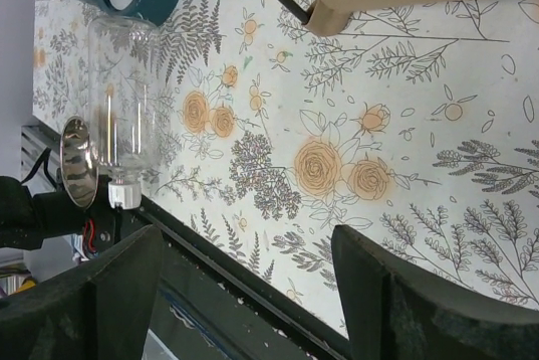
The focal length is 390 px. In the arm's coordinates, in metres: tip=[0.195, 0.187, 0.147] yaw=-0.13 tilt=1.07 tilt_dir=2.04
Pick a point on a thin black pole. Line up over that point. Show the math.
Thin black pole: at (301, 18)
Where the gripper would land: (401, 205)
Gap right in the image ~ -0.044 m
Gap up in the image ~ 0.113 m
Image right, in the arm's axes = (cos(yaw), sin(yaw)) = (cos(-0.13), sin(-0.13)) = (0.992, -0.130)
Image up, in the arm's axes = (-sin(yaw), cos(yaw)) = (0.130, 0.992)
Move = gap right * image right + gap up * image up = -0.044 * (0.992, -0.130) + 0.113 * (0.130, 0.992) = (-0.029, 0.118) m
Goal = tip + move = (0.195, 0.187) + (-0.029, 0.118) = (0.166, 0.305) m
Length of the move = sqrt((-0.029)**2 + 0.118**2) = 0.122 m
Lined up to begin with (within 0.02 m)? 0.122 >= 0.02, so no
